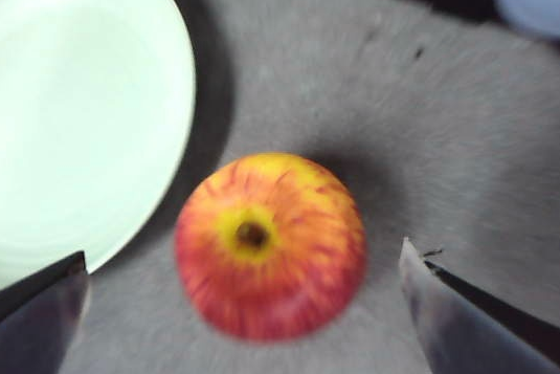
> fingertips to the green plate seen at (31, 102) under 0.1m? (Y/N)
N
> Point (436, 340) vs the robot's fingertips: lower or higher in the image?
lower
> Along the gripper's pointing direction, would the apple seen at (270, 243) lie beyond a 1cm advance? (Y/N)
Y
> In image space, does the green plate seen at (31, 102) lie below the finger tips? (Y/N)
N
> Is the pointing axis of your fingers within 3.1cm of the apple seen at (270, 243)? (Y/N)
Y
